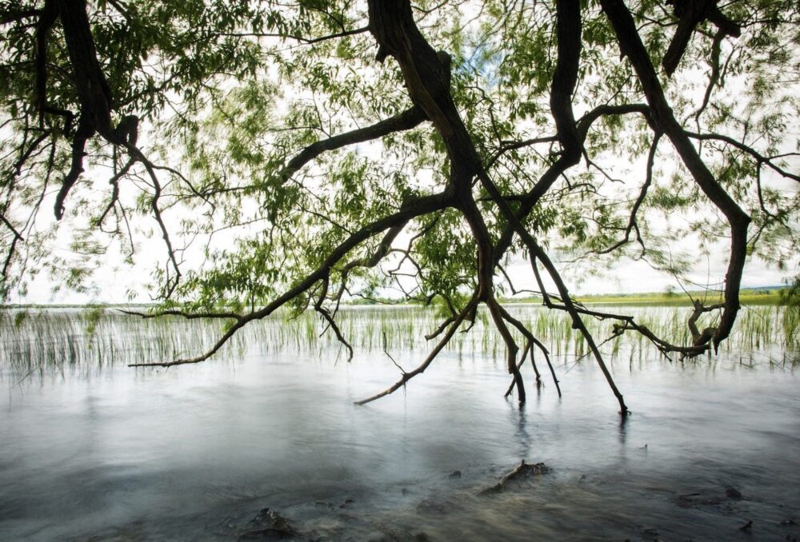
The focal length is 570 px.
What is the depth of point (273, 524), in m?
3.209
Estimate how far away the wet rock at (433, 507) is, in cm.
354.0
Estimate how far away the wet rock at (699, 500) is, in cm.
358.0
